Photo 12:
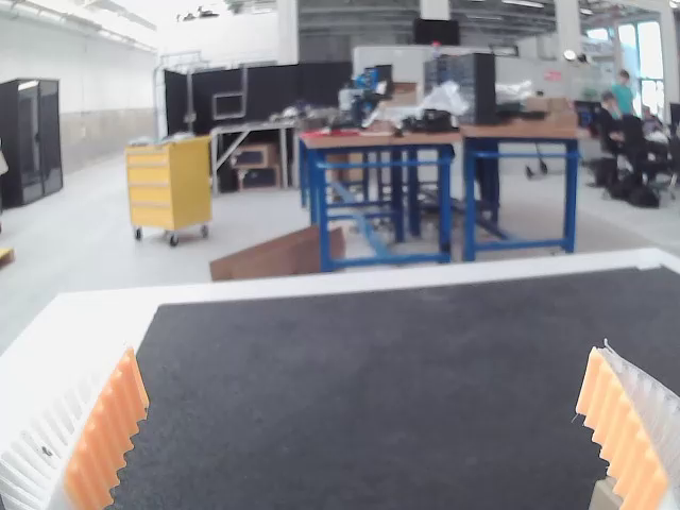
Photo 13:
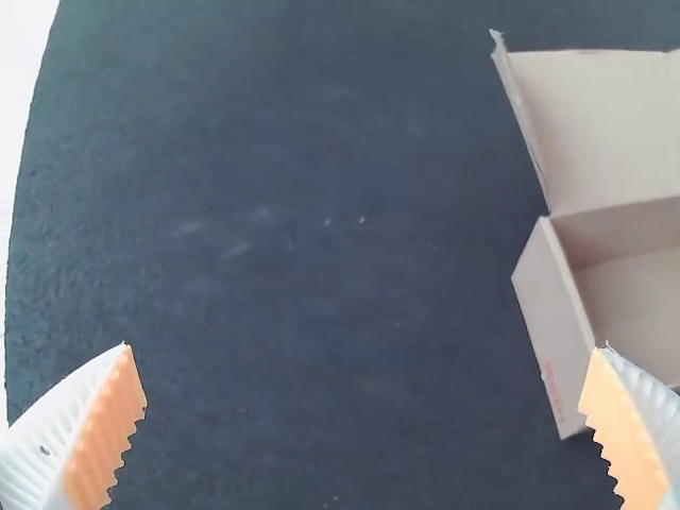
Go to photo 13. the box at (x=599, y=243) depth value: 0.39 m
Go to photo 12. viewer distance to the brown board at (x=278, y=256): 3.11 m
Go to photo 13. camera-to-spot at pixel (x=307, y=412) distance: 0.38 m
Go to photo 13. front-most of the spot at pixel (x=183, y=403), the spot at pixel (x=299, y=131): the spot at pixel (x=183, y=403)
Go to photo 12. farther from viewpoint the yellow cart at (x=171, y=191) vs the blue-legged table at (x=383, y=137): the yellow cart
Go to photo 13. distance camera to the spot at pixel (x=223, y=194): 0.45 m
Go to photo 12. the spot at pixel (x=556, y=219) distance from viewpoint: 4.89 m
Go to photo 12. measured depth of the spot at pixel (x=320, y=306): 0.94 m
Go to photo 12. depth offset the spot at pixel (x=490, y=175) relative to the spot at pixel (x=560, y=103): 1.35 m
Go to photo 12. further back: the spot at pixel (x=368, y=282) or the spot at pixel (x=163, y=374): the spot at pixel (x=368, y=282)
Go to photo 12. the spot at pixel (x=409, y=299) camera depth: 0.96 m
